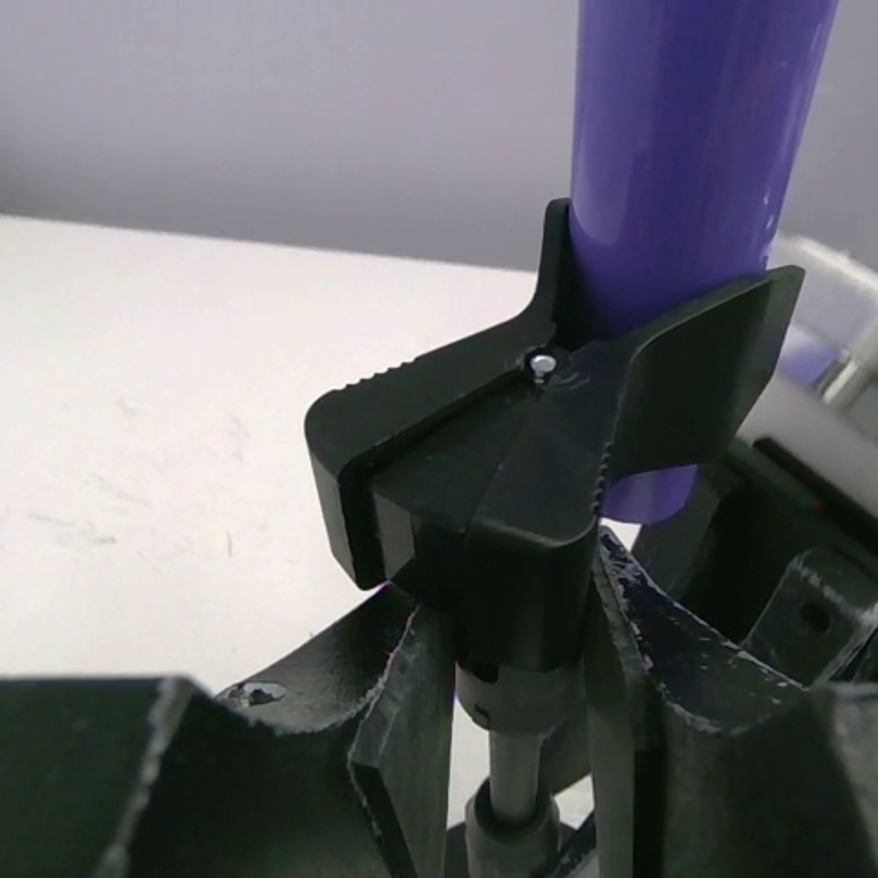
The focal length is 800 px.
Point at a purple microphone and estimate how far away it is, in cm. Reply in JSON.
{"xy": [686, 165], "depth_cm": 10.9}
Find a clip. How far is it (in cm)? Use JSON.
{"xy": [540, 441], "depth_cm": 10.4}
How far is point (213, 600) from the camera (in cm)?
41.0
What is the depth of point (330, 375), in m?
0.530
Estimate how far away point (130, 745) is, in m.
0.033
